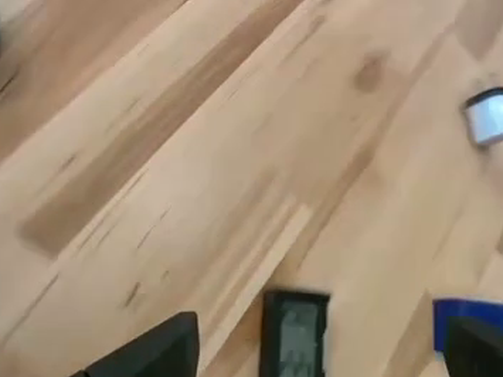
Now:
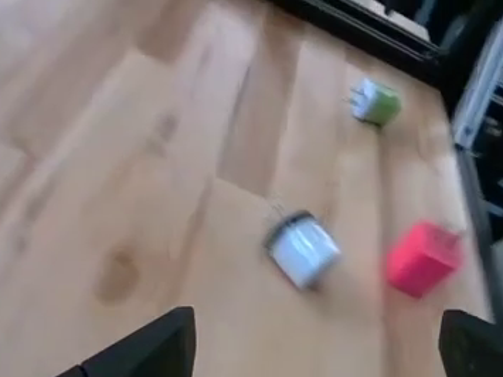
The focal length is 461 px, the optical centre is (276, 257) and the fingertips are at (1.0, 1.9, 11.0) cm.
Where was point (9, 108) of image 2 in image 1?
out of view
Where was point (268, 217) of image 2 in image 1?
[475, 80]
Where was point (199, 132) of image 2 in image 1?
out of view
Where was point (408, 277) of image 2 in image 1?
out of view
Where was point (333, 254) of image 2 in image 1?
out of view
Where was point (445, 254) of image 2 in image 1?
out of view
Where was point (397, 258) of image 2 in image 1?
out of view
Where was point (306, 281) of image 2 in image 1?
[482, 141]
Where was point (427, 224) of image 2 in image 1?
out of view
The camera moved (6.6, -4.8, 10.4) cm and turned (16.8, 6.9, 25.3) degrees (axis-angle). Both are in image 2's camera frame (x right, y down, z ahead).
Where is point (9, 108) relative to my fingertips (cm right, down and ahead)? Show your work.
In image 1: out of view, so can't triangulate
Estimated depth ≈ 26.9 cm
Right of the camera ≈ -15.8 cm
Down from the camera ≈ -8.8 cm
Offset = (right, down, depth) - fingertips = (-15.8, -8.8, 26.9) - (1.0, 1.9, 11.0) = (-16.8, -10.7, 15.9) cm
If I closed now, would that point be between the fingertips? no
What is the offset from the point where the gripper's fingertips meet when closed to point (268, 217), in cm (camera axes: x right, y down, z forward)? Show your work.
In image 1: (475, 80)
Lens distortion: small
Corrected for the turn = (475, 80) rotated by (-16.8, -6.9, -25.3) degrees = (345, 175)
Parallax in x = 345 - 268 = 77 px
Pixels from centre = 345 - 276 = 69 px
Depth = (focal length × move right - pixels from centre × move ahead) / parallax = (461 × 6.6 - 69 × 10.4) / 77 = (3042.6 - 717.6) / 77 = 2325 / 77 = 30.2 cm
Right of the camera = (x - centre x) × depth / focal length = (268 - 276) × 30.2 / 461 = -0.5 cm
Down from the camera = (y - centre y) × depth / focal length = (217 - 257) × 30.2 / 461 = -2.6 cm
Offset = (right, down, depth) - fingertips = (-0.5, -2.6, 30.2) - (1.0, 1.9, 11.0) = (-1.5, -4.5, 19.2) cm
If I closed now, would that point be between the fingertips? no
